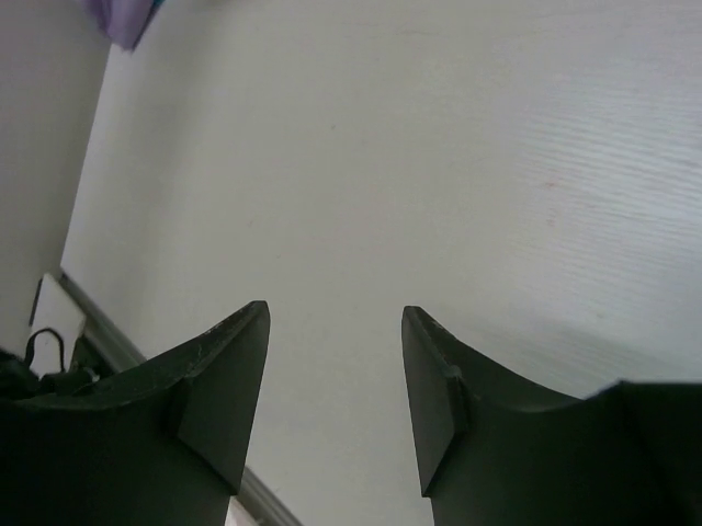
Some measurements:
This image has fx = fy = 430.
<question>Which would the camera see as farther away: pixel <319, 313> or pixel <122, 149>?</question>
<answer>pixel <122, 149></answer>
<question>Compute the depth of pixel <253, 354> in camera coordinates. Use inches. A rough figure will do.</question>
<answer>5</answer>
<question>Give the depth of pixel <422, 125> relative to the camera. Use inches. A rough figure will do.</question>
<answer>12</answer>
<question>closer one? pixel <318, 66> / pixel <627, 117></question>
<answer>pixel <627, 117></answer>
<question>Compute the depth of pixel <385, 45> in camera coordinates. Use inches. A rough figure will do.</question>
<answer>13</answer>
